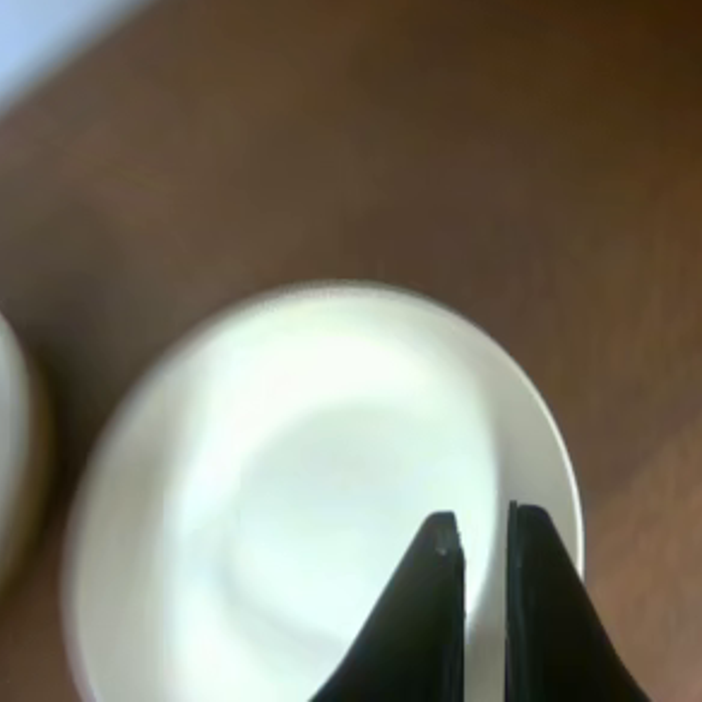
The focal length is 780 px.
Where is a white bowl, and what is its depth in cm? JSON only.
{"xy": [340, 414], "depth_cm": 35.1}
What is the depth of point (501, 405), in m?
0.34
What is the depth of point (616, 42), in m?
0.39
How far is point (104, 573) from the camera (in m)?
0.31
